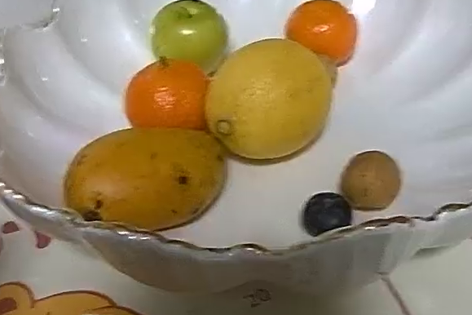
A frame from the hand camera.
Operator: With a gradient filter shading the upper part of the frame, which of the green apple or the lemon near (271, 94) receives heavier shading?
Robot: the green apple
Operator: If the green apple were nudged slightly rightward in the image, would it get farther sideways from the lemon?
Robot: no
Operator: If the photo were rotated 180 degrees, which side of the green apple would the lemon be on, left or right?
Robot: left
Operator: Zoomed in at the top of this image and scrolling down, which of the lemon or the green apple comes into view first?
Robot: the green apple
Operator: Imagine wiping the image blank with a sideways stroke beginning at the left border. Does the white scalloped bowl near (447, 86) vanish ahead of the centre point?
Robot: no
